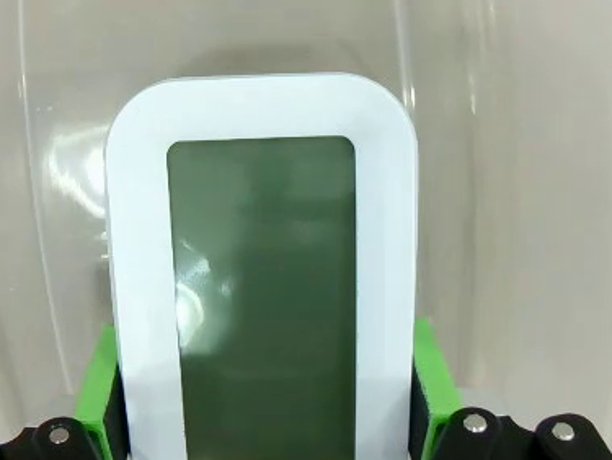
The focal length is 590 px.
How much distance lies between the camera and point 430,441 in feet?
0.358

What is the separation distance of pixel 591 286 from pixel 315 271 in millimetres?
131

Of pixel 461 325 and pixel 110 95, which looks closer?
pixel 110 95

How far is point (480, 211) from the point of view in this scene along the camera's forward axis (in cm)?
18.6

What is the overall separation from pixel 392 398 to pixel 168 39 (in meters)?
0.115

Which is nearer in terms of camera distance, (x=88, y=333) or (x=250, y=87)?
(x=250, y=87)

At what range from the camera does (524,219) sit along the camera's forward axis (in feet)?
0.619

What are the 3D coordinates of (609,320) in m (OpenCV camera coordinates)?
(0.115, 0.036, 0.204)

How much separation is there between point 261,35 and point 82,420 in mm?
115

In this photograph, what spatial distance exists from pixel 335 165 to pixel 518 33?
0.097 meters

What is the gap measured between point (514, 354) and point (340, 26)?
0.419 feet

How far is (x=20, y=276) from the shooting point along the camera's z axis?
17.7 centimetres

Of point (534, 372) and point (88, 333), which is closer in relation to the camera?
point (88, 333)

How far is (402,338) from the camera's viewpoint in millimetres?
120

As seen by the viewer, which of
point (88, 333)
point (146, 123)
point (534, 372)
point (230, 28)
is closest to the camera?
point (146, 123)

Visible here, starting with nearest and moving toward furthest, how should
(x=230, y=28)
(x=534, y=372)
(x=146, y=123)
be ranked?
1. (x=146, y=123)
2. (x=230, y=28)
3. (x=534, y=372)

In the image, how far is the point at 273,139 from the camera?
113 millimetres

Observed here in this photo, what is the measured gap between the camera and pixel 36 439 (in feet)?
0.322

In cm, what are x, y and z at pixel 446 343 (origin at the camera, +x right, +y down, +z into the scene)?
(4.8, 3.9, 19.8)

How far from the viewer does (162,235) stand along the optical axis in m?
0.113

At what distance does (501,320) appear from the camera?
0.198m

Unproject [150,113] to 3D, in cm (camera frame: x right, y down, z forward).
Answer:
(-3.0, -2.2, 11.0)
